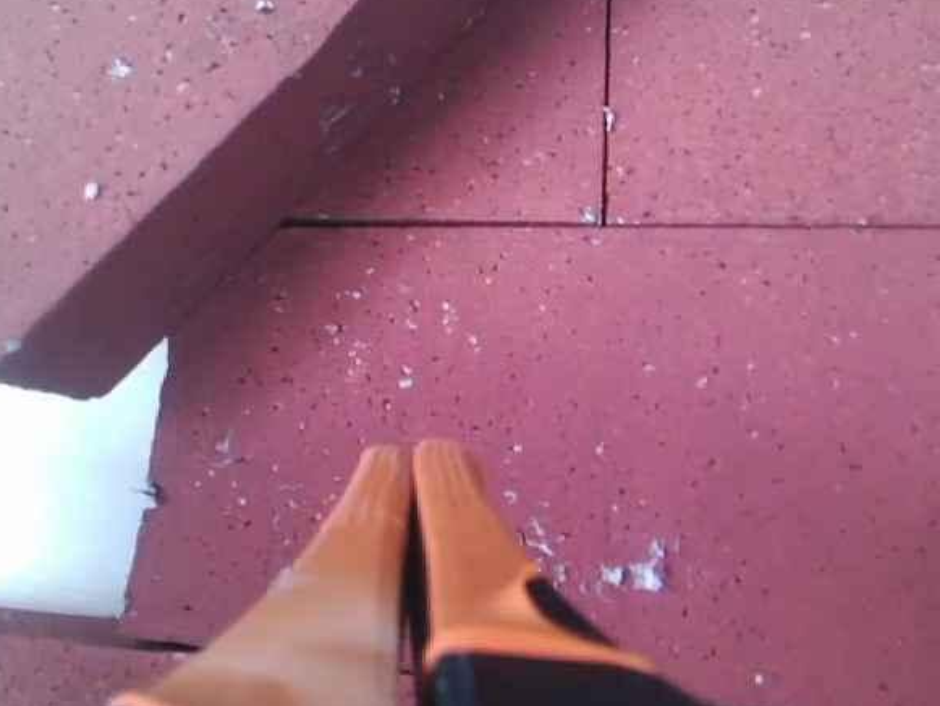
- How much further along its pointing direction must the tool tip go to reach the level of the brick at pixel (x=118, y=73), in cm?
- I'd say 12.1 cm.
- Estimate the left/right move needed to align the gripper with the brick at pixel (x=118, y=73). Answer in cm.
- That's 7.9 cm left.
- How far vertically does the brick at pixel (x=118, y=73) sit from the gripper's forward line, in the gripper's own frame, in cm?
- Move 5.2 cm up.
